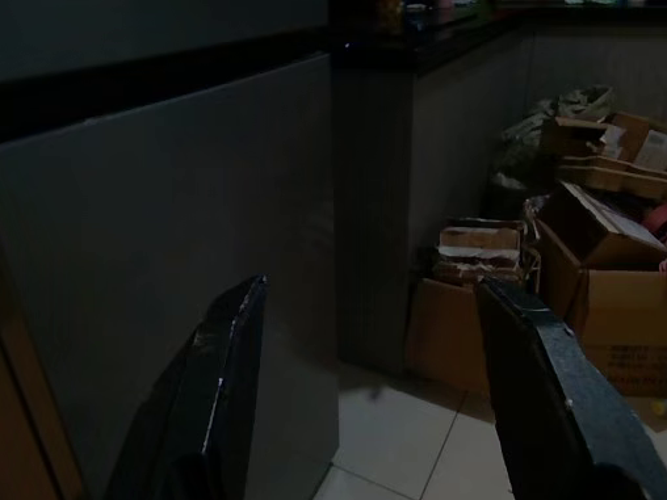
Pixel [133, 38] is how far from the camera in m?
0.44
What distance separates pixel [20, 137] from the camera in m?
0.37
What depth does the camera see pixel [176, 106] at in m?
0.50
